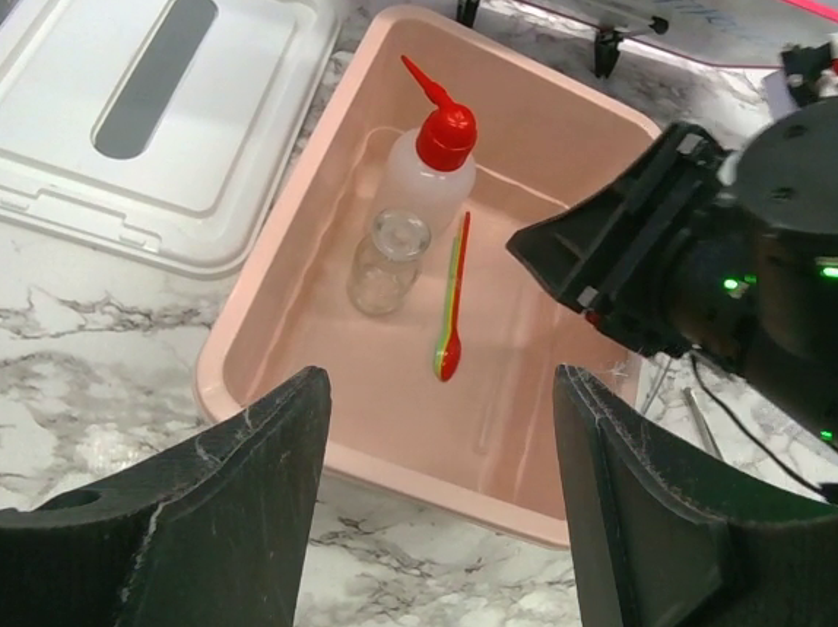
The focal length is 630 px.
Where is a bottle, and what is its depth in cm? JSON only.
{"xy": [429, 171], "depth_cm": 39.6}
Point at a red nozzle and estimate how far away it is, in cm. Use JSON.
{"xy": [450, 130], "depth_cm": 37.2}
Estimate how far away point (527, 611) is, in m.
0.422
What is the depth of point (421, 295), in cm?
48.6
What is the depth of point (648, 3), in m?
0.485
